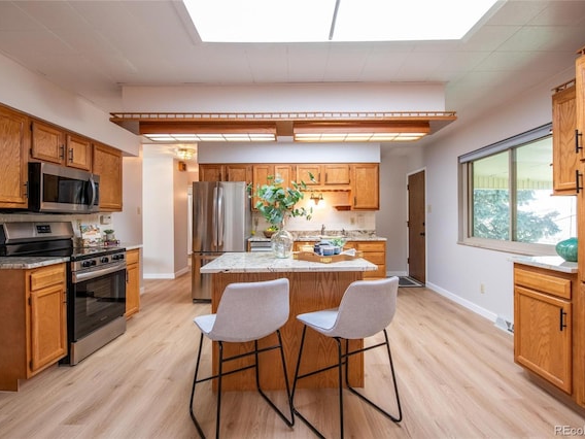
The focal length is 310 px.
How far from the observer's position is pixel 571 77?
8.68 ft

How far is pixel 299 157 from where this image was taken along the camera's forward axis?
4.97 meters

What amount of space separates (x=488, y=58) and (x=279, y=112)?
1.76m

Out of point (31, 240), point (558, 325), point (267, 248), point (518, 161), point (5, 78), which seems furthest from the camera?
point (267, 248)

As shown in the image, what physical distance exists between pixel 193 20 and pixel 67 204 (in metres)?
2.13

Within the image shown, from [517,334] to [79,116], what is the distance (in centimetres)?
438

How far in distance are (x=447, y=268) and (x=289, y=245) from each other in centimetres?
325

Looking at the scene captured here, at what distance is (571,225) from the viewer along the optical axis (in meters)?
2.75

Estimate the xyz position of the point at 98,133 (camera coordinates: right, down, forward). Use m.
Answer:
(-2.17, -0.96, 3.43)

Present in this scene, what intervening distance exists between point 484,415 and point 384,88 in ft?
8.69

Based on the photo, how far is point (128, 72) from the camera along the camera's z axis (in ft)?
8.73

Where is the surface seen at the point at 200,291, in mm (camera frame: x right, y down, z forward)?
(-1323, 1026, 4406)

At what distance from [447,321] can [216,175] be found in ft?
12.4

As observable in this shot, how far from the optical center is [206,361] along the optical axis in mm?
2593

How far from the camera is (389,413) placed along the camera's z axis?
1899mm

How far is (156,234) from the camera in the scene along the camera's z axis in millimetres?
6073

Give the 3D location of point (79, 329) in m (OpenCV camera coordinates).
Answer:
(-1.80, 0.93, 2.59)

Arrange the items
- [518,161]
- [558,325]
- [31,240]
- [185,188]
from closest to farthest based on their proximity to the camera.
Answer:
1. [558,325]
2. [31,240]
3. [518,161]
4. [185,188]

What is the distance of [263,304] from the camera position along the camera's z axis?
5.41 ft

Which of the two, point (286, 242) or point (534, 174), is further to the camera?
point (534, 174)

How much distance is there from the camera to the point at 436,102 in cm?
289

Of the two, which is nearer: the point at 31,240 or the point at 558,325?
the point at 558,325

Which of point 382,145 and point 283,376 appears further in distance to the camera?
point 382,145
